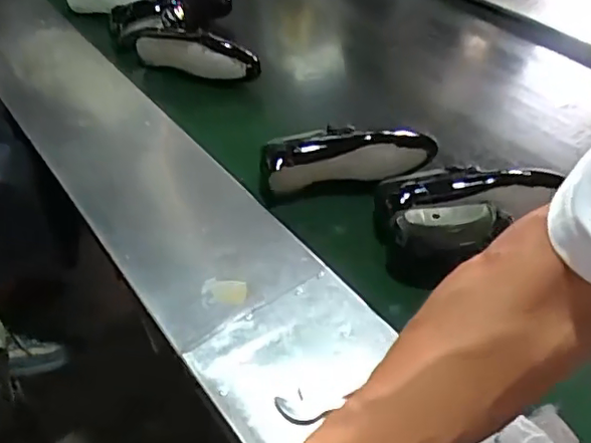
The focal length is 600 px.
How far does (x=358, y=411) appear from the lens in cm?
33.5

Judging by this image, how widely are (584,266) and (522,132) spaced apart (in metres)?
0.743

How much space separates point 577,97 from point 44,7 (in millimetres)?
1210

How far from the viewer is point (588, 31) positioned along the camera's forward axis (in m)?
1.388

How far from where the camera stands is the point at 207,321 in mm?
737

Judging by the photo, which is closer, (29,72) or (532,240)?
(532,240)

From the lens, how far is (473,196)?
81.0 cm

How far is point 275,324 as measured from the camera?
0.733 meters

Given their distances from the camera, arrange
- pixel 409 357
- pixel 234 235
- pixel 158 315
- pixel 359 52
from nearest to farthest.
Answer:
pixel 409 357 < pixel 158 315 < pixel 234 235 < pixel 359 52

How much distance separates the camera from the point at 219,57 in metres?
1.122

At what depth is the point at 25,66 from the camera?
1.312 m

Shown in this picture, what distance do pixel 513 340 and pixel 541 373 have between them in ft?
0.082

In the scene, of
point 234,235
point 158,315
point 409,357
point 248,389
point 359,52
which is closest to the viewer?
point 409,357

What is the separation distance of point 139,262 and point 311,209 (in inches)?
11.06

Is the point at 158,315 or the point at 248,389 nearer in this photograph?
the point at 248,389

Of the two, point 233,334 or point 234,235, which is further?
point 234,235

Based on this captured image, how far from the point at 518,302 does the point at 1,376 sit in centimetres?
96.3

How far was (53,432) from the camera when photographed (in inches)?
50.26

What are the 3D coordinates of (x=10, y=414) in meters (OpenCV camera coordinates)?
(-0.593, 0.401, 1.216)

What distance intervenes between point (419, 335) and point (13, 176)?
87.9 cm

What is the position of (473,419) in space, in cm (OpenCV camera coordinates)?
(9.8, 10.9, 33.3)

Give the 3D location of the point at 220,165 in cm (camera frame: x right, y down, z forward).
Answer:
(-12.1, -9.1, 95.9)

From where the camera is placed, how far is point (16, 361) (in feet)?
3.901
